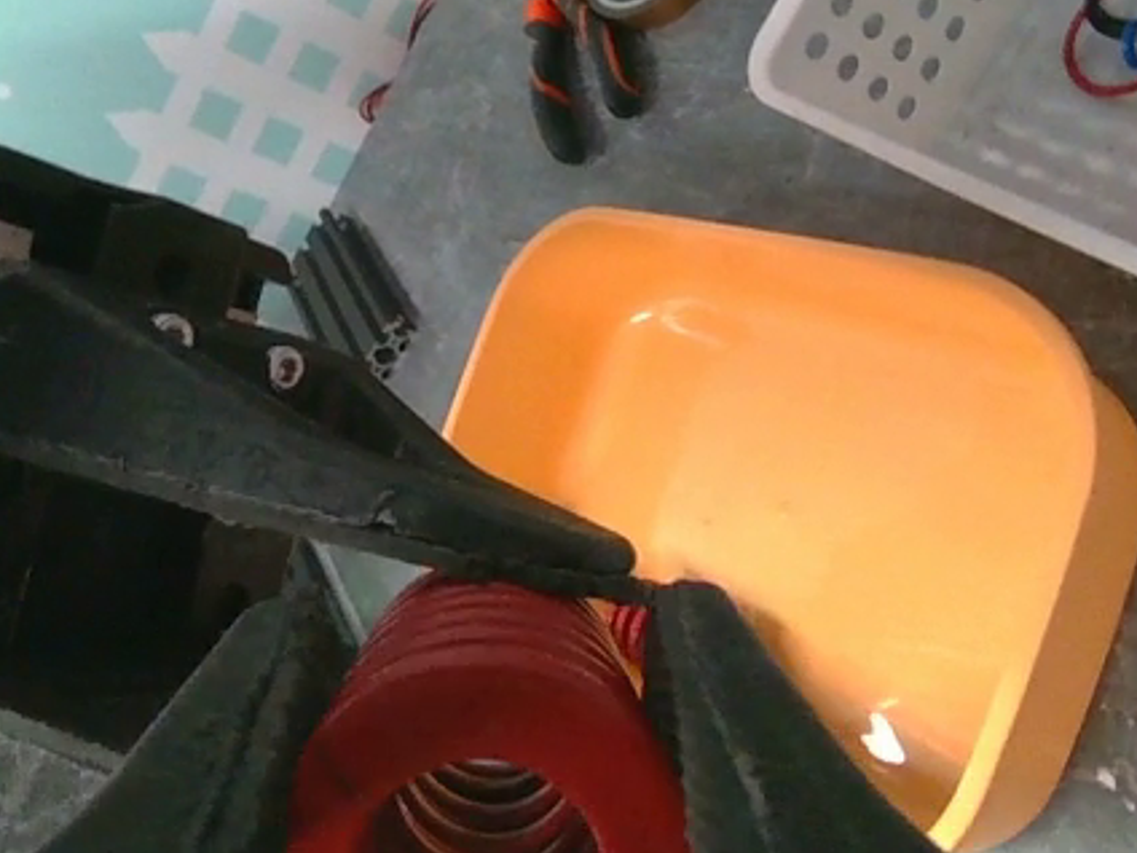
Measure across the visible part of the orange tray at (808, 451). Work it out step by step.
Real size ≈ 22.4 cm
Edges: (560, 220), (1103, 666)
Apparent size = √((1103 − 560)² + (666 − 220)²) = 703 px
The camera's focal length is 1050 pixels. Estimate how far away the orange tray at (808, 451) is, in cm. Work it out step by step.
Depth = focal length × real size ÷ apparent size = 1050 × 22.4 ÷ 703 = 33.5 cm
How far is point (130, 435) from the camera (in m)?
0.121
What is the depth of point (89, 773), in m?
0.115
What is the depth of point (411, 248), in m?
0.625
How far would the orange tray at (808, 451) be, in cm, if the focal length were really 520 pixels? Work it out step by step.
Depth = focal length × real size ÷ apparent size = 520 × 22.4 ÷ 703 = 16.6 cm
